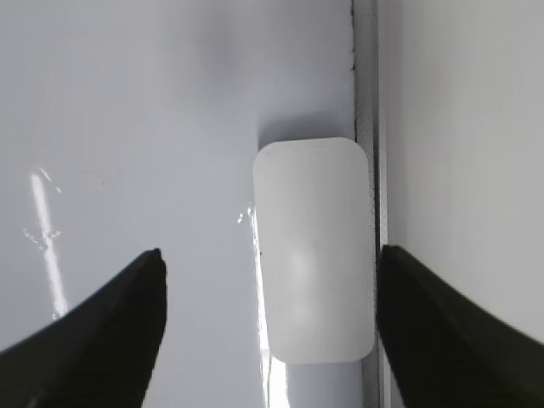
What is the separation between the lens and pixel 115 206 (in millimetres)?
223

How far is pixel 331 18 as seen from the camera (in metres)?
0.199

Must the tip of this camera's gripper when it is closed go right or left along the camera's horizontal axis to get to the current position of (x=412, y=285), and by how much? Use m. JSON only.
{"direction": "right", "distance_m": 0.033}

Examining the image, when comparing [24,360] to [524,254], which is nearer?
[24,360]

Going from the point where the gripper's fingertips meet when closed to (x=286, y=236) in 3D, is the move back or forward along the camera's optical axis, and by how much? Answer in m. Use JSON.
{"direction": "forward", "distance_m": 0.099}

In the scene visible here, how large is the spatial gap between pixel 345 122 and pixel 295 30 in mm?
51

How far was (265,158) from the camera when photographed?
21.3cm

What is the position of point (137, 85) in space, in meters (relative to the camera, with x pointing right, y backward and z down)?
(-0.069, -0.210, -0.052)

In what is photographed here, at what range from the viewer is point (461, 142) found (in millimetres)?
208

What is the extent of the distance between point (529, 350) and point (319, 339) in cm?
16.7

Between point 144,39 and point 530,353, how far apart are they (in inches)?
7.86

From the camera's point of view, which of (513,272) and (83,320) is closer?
(83,320)

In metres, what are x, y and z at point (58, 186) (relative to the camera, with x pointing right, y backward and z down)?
(-0.114, -0.223, -0.001)

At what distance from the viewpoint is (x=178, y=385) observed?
0.240 meters

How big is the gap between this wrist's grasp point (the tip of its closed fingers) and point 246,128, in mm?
107

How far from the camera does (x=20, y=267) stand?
0.233m

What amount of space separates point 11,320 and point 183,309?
10.0 centimetres

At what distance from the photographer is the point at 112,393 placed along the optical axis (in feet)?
0.269

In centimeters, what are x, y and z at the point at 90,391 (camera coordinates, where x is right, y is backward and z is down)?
(-3.1, -7.2, 3.5)

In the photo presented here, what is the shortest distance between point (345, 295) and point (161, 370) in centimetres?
11.4

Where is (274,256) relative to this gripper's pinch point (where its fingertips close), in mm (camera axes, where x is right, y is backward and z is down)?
(1, -102, 11)

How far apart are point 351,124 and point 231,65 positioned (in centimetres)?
6.6

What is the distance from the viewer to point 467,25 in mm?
198

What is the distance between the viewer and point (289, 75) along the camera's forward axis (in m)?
0.206

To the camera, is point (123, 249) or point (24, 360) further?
point (123, 249)
